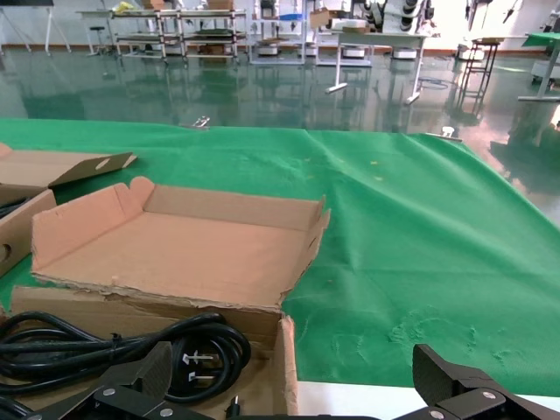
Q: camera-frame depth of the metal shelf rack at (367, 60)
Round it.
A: 163 inches, roughly.
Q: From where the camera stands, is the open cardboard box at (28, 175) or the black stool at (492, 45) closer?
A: The open cardboard box, by the look of it.
